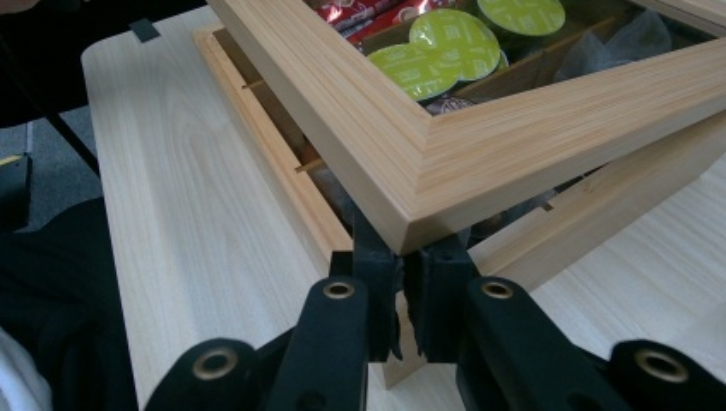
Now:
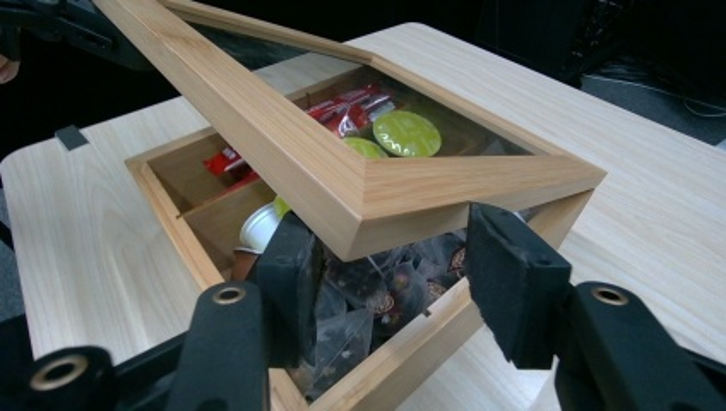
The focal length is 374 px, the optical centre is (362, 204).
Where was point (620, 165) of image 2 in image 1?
out of view
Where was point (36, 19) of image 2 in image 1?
moved
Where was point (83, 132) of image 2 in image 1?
[155, 26]
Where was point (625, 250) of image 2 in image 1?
out of view
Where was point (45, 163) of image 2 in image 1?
[121, 55]
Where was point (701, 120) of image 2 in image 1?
out of view
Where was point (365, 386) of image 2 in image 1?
hidden
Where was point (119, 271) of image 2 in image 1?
[187, 159]
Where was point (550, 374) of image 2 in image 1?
[686, 313]
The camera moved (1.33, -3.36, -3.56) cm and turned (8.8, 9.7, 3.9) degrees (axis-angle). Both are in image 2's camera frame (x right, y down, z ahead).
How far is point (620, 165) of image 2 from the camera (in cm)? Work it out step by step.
Same point in image 1: out of view, so can't triangulate
Depth ~ 37.5 cm
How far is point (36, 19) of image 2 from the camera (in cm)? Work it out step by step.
Same point in image 1: it moved, so can't triangulate
Depth ~ 17.7 cm
